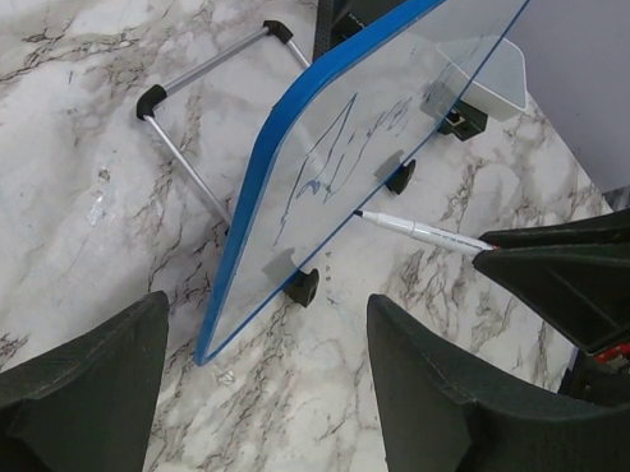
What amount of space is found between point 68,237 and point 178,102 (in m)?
0.119

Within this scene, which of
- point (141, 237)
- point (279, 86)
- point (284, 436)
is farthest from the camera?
point (279, 86)

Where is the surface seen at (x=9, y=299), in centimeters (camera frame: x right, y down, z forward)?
(-15.9, 3.3, 25.1)

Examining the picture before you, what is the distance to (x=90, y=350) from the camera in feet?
0.317

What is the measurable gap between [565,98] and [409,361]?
2.069 feet

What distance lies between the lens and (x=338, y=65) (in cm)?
12.3

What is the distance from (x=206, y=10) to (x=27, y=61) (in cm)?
13.7

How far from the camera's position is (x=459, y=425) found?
70 millimetres

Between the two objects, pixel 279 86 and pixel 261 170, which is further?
pixel 279 86

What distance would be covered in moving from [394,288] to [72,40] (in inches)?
11.37

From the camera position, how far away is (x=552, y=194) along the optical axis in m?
0.575

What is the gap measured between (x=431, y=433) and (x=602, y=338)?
23.7 cm

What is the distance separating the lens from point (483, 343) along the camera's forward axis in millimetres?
449

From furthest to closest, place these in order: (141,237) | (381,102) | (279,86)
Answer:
1. (279,86)
2. (141,237)
3. (381,102)

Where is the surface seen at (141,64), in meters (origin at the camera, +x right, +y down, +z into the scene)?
(-0.115, -0.114, 0.326)

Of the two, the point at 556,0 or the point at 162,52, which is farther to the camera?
the point at 556,0

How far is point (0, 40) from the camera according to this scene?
0.279 metres

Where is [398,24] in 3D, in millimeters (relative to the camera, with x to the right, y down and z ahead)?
(23, -58, 140)

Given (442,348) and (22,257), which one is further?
(22,257)

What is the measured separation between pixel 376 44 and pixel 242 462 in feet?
0.852

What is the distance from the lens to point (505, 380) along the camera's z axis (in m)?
0.085

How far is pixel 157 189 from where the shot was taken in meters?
0.311

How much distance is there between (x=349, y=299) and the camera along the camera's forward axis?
1.237 feet
